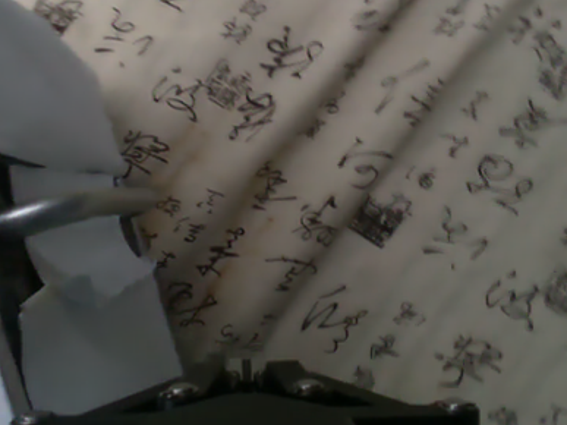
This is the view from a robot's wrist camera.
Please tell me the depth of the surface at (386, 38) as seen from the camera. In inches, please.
The camera is 18.6 in from the surface at (386, 38).
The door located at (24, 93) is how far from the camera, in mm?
The depth is 287 mm.
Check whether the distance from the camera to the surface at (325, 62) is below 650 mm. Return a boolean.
true
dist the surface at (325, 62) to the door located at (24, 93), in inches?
approx 9.5 in
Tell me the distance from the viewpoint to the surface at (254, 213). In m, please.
The surface at (254, 213) sits about 0.477 m away.
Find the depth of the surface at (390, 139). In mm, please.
Close to 472 mm.
